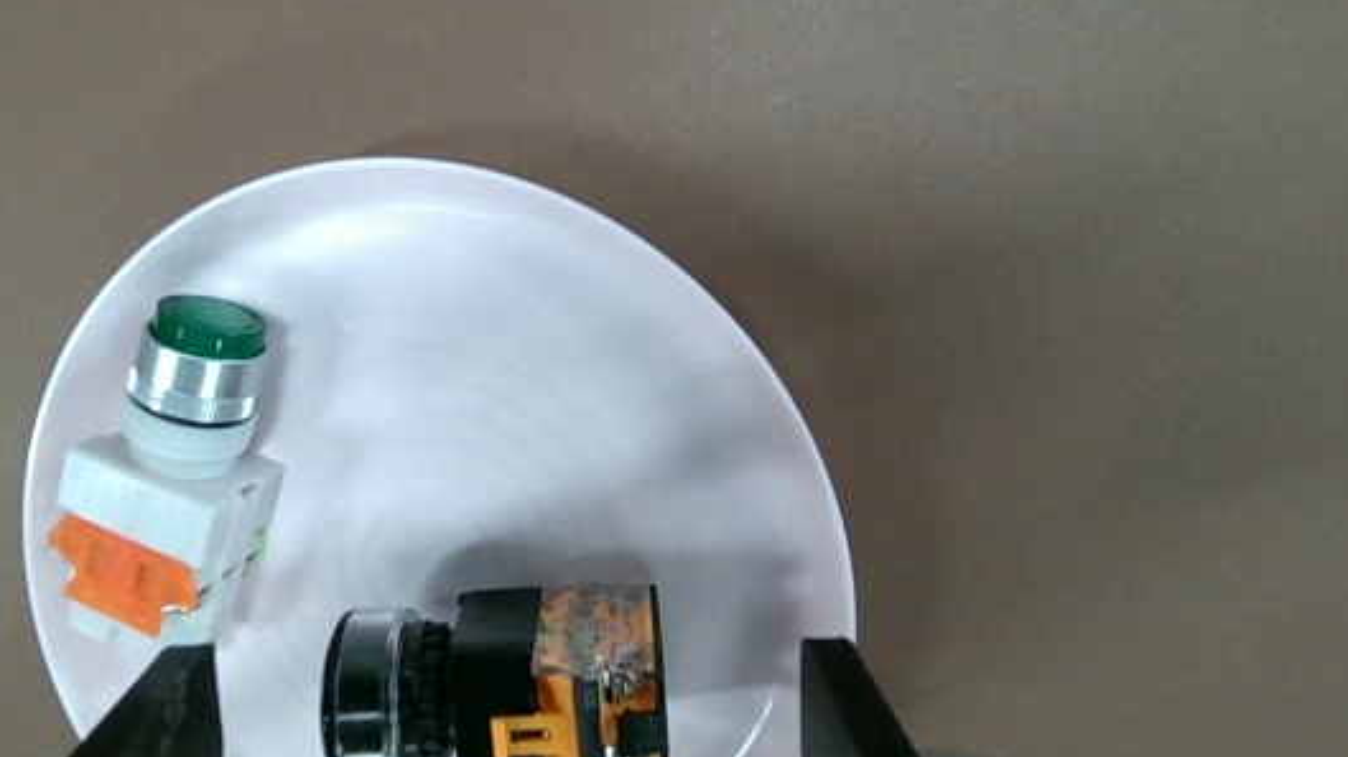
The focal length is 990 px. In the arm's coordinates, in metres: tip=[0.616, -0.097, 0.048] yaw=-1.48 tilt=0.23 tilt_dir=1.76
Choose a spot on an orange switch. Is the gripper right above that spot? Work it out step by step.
Orange switch: at (493, 694)
Going straight down, the gripper lands at: (580, 537)
Offset right in the image ≈ -0.010 m
Offset up in the image ≈ -0.020 m
Image right, in the arm's axes = (cos(yaw), sin(yaw)) = (cos(-1.48), sin(-1.48)) = (0.091, -0.996)
Image up, in the arm's axes = (-sin(yaw), cos(yaw)) = (0.996, 0.091)
Move = offset right × image right + offset up × image up = -0.010 × (0.091, -0.996) + (-0.020) × (0.996, 0.091) = (-0.021, 0.008) m
New position = tip + move = (0.616, -0.097) + (-0.021, 0.008) = (0.595, -0.089) m
Length of the move = √((-0.021)² + 0.008²) = 0.022 m
Lined up (within 0.02 m)? 0.022 ≥ 0.02, so no
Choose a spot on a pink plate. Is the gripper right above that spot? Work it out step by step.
Pink plate: at (518, 347)
Going straight down, the gripper lands at: (580, 537)
Offset right in the image ≈ -0.012 m
Offset up in the image ≈ 0.042 m
Image right, in the arm's axes = (cos(yaw), sin(yaw)) = (cos(-1.48), sin(-1.48)) = (0.091, -0.996)
Image up, in the arm's axes = (-sin(yaw), cos(yaw)) = (0.996, 0.091)
Move = offset right × image right + offset up × image up = -0.012 × (0.091, -0.996) + 0.042 × (0.996, 0.091) = (0.041, 0.016) m
New position = tip + move = (0.616, -0.097) + (0.041, 0.016) = (0.657, -0.081) m
Length of the move = √(0.041² + 0.016²) = 0.044 m
Lined up (within 0.02 m)? 0.044 ≥ 0.02, so no
